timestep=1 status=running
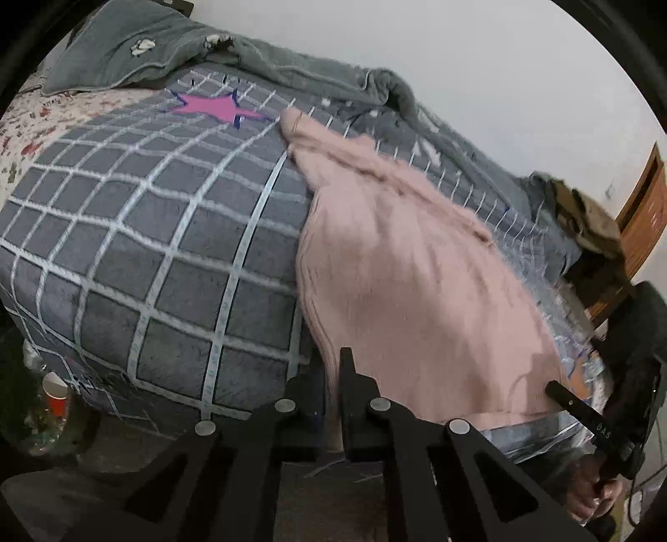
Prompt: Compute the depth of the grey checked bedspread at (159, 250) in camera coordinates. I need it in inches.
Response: approx. 4.9 inches

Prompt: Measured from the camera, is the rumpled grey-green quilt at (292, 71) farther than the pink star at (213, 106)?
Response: yes

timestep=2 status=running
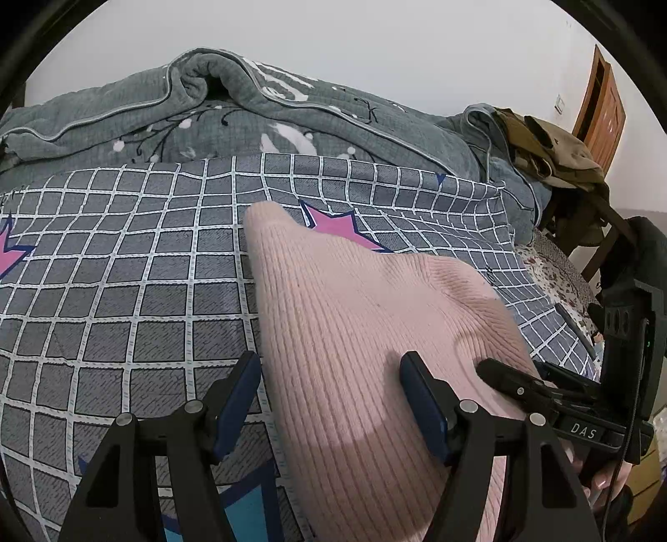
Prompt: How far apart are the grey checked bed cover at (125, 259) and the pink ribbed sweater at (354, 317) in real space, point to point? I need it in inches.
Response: approx. 8.2 inches

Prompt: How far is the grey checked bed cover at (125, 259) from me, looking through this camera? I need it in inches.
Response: approx. 7.0 inches

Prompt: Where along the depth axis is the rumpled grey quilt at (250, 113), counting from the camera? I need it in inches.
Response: approx. 12.2 inches

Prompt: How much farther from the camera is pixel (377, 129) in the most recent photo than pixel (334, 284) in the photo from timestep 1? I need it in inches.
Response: 9.1 inches

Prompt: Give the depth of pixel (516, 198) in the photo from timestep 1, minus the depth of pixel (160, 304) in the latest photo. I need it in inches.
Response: 17.1 inches

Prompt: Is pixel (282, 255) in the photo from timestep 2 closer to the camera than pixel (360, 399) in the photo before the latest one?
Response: no

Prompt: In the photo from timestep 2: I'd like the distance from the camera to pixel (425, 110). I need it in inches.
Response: approx. 25.5 inches

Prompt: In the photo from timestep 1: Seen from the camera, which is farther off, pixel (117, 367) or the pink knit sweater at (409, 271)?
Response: the pink knit sweater at (409, 271)

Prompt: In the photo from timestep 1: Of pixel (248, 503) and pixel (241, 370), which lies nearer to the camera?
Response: pixel (248, 503)

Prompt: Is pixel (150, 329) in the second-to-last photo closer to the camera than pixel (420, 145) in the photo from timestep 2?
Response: yes

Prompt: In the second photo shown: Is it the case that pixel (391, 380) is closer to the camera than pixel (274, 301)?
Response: yes

